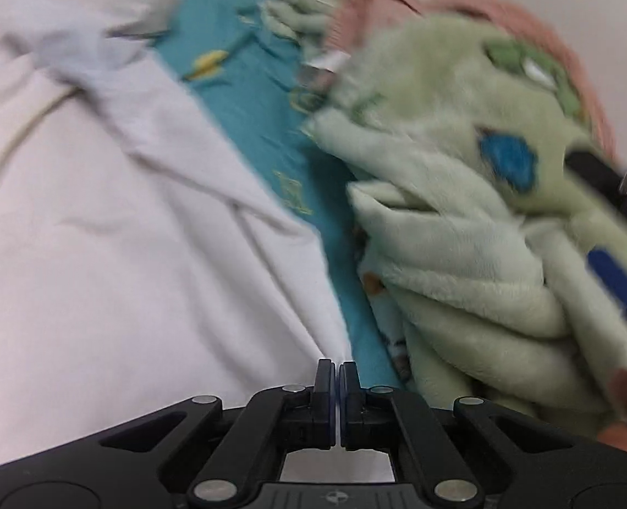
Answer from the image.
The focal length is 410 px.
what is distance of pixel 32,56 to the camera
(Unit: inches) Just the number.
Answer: 9.9
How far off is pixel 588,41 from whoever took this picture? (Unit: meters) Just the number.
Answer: 0.655
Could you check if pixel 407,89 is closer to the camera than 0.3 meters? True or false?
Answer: False
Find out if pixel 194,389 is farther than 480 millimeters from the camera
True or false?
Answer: False
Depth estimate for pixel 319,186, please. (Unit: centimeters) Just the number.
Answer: 40.9
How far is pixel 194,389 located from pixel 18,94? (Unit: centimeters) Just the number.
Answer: 24.8
